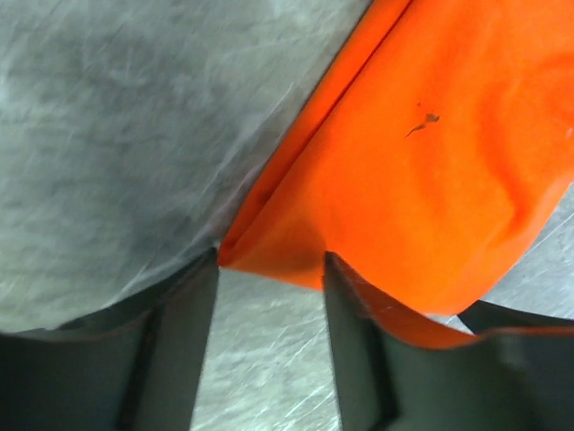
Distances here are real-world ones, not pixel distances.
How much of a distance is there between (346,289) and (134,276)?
3.24 inches

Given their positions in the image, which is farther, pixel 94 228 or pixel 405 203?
pixel 405 203

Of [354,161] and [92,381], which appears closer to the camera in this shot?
[92,381]

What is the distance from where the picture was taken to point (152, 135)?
0.358 feet

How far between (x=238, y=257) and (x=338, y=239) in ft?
0.15

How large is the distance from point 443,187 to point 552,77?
6.8 centimetres

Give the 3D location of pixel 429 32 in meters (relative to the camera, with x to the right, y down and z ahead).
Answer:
(0.050, -0.064, 0.126)

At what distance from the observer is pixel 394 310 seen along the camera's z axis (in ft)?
0.29

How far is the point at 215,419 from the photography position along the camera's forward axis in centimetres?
23.7

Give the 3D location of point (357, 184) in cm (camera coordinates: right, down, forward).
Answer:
(2.9, -1.3, 15.1)

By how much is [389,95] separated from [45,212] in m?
0.12

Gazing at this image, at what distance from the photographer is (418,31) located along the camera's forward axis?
0.12m

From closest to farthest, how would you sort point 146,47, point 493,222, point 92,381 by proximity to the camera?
1. point 92,381
2. point 146,47
3. point 493,222

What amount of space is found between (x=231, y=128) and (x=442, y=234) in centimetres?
11.9

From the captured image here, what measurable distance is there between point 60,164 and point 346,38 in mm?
96

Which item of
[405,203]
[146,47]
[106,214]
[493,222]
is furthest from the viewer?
[493,222]

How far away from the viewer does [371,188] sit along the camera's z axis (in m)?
0.15

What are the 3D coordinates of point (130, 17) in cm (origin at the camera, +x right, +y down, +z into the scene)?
(-3.9, -4.9, 8.9)

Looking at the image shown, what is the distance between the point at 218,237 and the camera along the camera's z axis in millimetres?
145

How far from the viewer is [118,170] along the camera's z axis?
0.11 meters

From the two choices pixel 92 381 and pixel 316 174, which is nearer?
pixel 92 381

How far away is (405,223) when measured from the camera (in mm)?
171

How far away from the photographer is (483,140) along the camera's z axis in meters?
0.16
